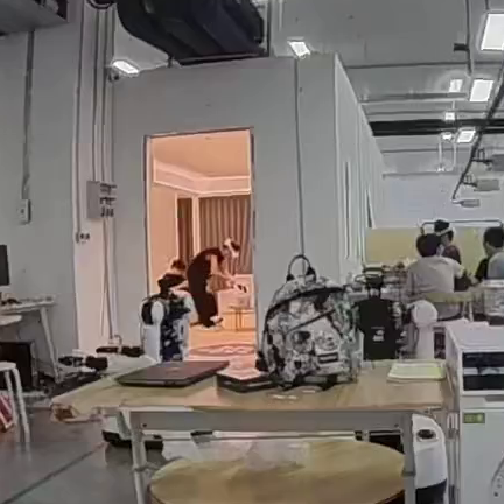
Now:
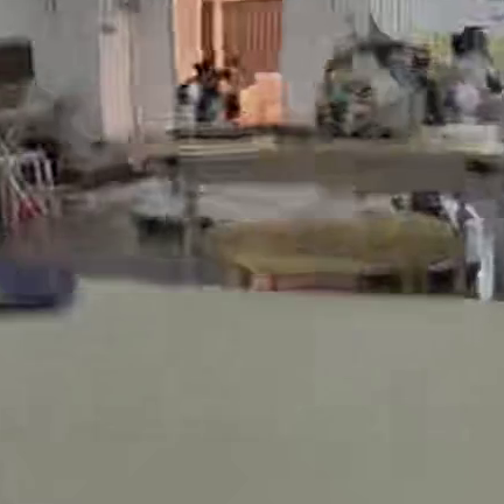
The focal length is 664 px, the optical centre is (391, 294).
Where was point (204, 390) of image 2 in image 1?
out of view
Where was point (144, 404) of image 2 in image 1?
out of view
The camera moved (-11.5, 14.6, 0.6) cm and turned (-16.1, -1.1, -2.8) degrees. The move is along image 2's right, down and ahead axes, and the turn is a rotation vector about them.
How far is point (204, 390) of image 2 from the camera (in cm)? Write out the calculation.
Same point in image 1: out of view, so can't triangulate
Estimated depth: about 71.3 cm
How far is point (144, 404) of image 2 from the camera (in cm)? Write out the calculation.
Same point in image 1: out of view, so can't triangulate
Estimated depth: about 67.1 cm
